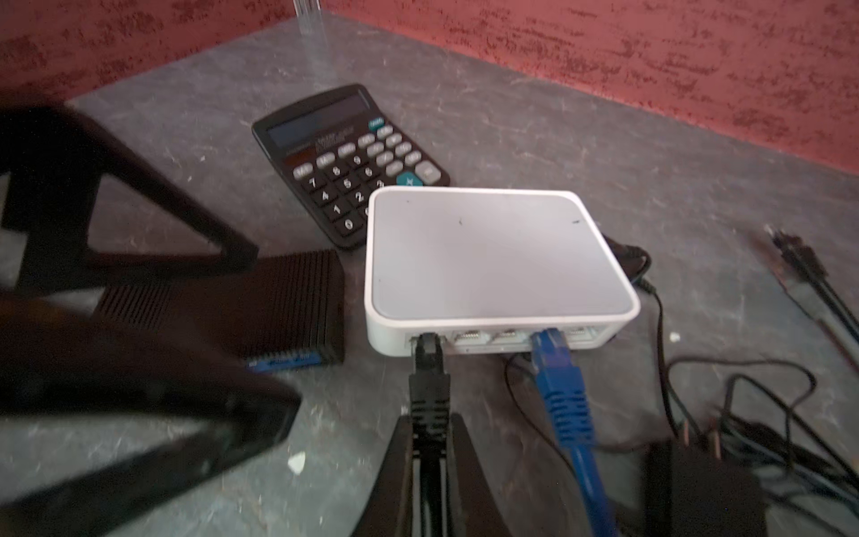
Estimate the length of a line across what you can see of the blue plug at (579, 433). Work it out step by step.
Real size ≈ 1.1 cm
Opposite edges: (558, 441), (593, 429)
Size in pixels = √((593 − 558)² + (441 − 429)²) = 37 px
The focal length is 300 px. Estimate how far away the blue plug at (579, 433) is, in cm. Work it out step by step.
Depth = focal length × real size / size in pixels = 300 × 1.1 / 37 = 8.9 cm
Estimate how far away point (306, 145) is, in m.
0.272
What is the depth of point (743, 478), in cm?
13.7
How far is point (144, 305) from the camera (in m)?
0.181
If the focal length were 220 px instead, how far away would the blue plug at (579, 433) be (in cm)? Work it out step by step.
Depth = focal length × real size / size in pixels = 220 × 1.1 / 37 = 6.5 cm
